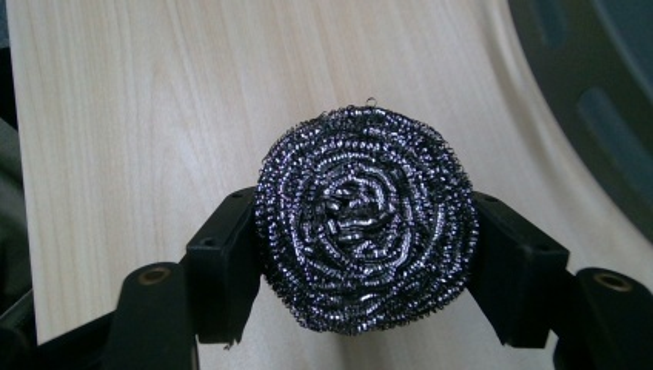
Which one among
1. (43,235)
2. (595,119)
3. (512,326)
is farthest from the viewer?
(43,235)

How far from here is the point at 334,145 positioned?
73 millimetres

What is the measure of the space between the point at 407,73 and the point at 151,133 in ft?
0.395

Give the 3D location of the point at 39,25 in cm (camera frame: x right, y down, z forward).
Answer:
(-14.4, -8.1, 16.8)

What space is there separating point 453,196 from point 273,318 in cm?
9.7

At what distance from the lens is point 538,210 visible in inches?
5.42

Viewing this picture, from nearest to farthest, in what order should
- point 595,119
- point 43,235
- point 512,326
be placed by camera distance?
point 512,326 < point 595,119 < point 43,235

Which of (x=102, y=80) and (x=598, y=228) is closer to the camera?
(x=598, y=228)

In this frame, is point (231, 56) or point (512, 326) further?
point (231, 56)

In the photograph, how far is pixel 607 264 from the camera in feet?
0.433

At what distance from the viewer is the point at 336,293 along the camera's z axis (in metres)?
0.064

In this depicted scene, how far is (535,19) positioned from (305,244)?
5.75 inches

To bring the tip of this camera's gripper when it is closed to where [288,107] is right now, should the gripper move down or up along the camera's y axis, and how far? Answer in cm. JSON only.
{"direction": "up", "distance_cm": 4.4}

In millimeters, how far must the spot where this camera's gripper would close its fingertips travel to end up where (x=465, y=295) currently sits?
63

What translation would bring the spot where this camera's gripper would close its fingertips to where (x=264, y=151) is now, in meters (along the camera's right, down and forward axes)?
(-0.036, -0.023, 0.037)

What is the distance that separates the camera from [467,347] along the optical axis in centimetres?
13.0

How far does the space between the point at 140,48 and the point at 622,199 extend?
22.0cm

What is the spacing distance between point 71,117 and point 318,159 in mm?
148

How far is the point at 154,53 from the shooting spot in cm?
16.1

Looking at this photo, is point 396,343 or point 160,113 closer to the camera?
point 396,343

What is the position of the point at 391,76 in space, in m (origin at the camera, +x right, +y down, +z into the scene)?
(0.031, -0.050, 0.152)

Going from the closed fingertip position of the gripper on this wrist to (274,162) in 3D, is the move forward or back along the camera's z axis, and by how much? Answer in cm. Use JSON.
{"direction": "back", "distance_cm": 3.7}

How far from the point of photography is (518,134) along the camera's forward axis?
0.144m

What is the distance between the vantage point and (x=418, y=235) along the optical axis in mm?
65

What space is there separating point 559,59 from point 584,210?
2.45 inches

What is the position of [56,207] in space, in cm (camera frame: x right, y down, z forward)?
(-12.1, 1.0, 14.9)

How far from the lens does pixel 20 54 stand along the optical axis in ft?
0.541
